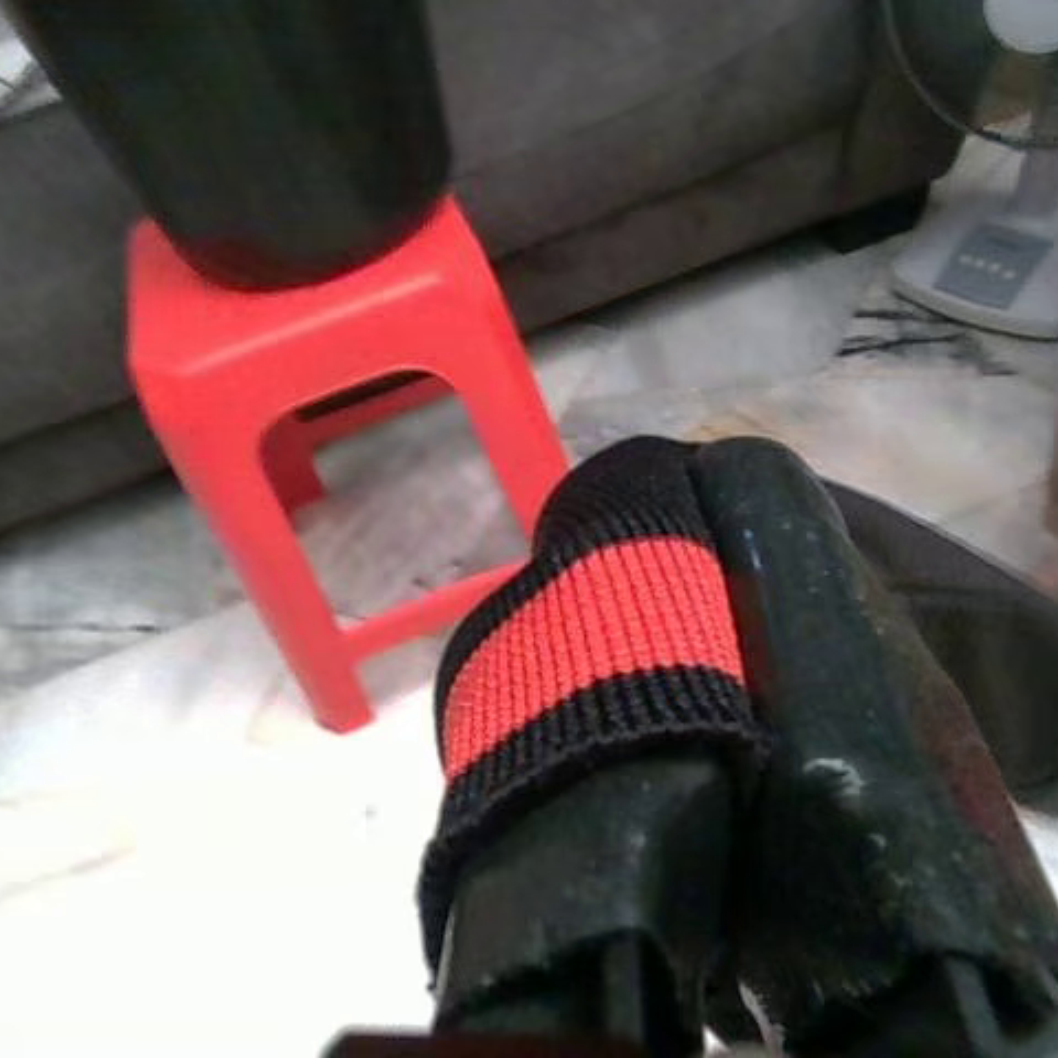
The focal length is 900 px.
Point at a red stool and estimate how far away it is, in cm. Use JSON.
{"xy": [223, 362], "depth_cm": 59.7}
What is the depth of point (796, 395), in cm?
106.9
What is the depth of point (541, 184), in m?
0.910
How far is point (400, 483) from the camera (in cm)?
109.9
